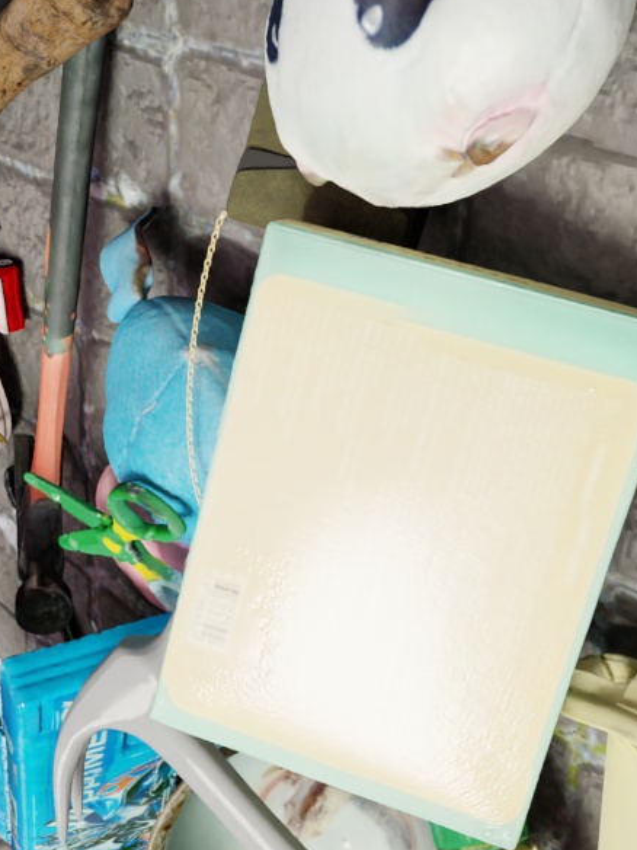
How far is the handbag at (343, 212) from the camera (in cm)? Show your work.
Edges: (421, 211), (196, 496)
True size ≈ 13.8 cm
Apparent size = √((421 - 196)² + (496 - 211)²) = 363 px
Focal length ≈ 1330 px
Distance = focal length × true size / apparent size = 1330 × 13.8 / 363 = 50.6 cm
